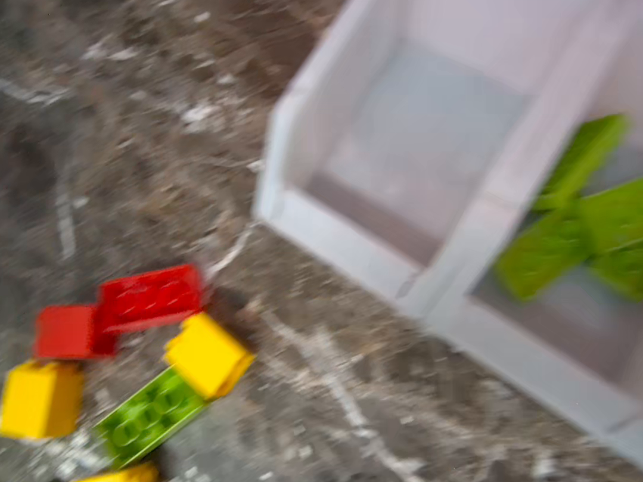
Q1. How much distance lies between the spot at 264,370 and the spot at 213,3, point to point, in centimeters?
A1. I'd say 27.9 cm.

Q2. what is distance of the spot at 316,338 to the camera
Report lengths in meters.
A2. Maybe 0.262 m.

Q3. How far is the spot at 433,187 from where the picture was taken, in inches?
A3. Looks like 11.2 in.

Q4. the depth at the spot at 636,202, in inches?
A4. The depth is 9.7 in.

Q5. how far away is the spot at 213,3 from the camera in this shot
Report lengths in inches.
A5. About 13.6 in.

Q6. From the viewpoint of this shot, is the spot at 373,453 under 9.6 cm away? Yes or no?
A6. No.

